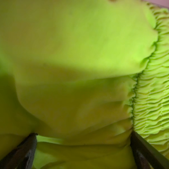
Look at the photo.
Question: What is the two-direction offset between the gripper axis and the gathered waistband at (161, 87) in inches?
Answer: Correction is 2.7in to the right and 1.9in up.

Question: what's the forward distance to the gathered waistband at (161, 87) from the fingertips along the tool axis
(Unit: inches)
Answer: 0.4in along the approach axis.

